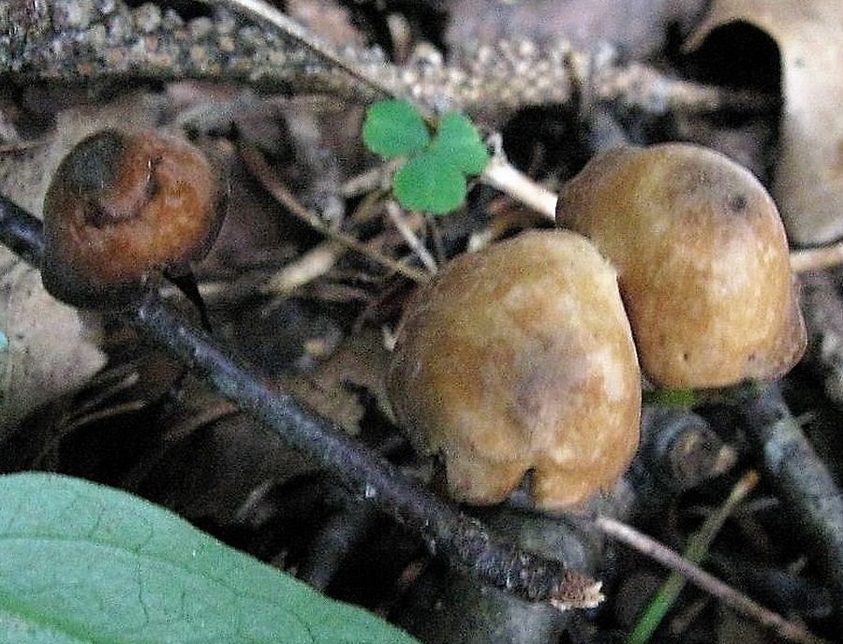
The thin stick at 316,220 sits 195 mm from the camera.
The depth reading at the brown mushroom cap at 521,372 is 142 mm.
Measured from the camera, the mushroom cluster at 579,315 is 144 mm away.
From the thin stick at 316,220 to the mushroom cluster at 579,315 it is 61 mm.
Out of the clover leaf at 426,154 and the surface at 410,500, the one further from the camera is the clover leaf at 426,154.
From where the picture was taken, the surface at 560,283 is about 145 mm away.
